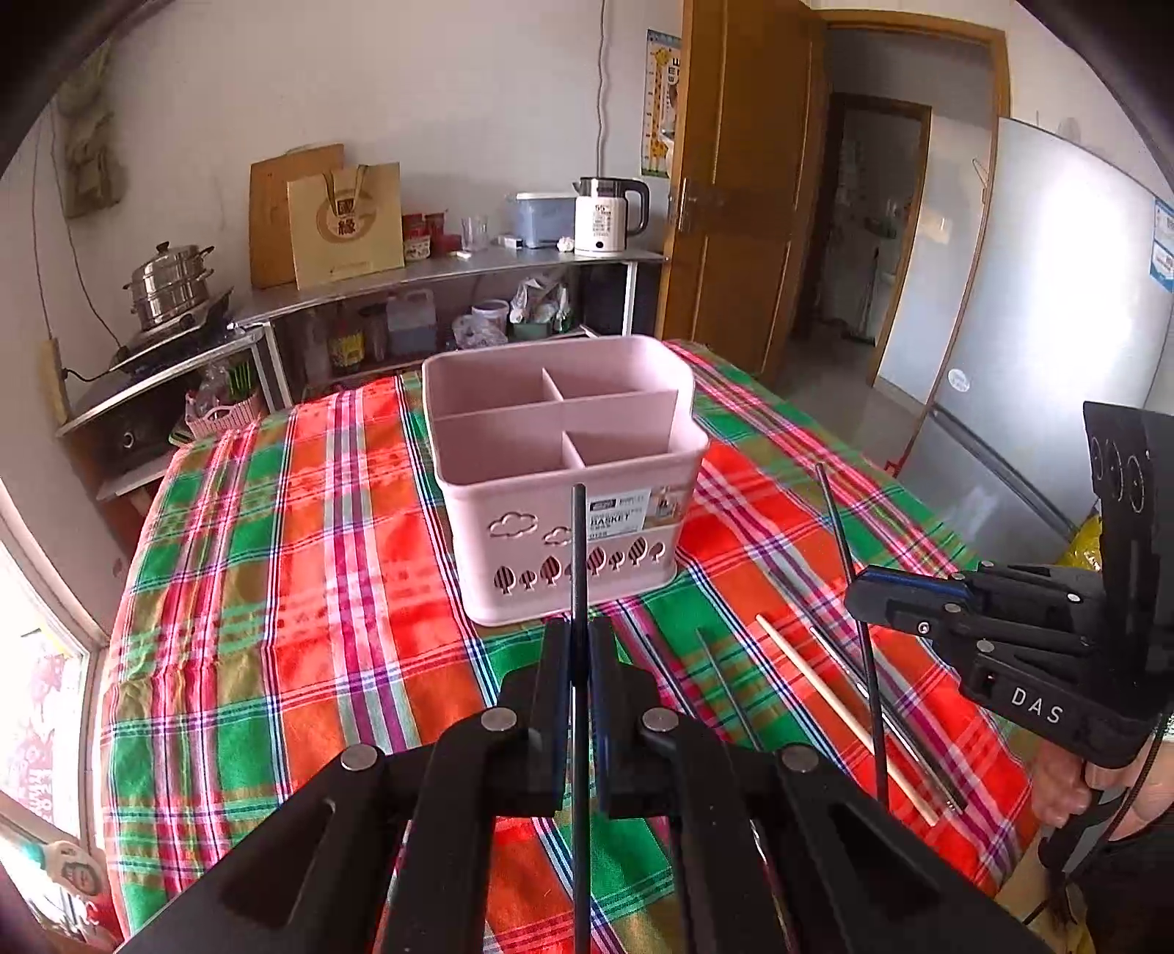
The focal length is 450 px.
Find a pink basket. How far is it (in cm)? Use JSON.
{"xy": [514, 507], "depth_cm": 22.2}
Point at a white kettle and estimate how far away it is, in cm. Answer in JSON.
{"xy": [606, 217], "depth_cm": 102.4}
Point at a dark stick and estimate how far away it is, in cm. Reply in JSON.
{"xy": [726, 687], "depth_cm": 24.4}
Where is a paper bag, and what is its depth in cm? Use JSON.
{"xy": [345, 224], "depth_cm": 88.2}
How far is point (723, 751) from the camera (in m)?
0.069
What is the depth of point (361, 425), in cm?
43.6
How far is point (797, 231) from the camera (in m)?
1.390
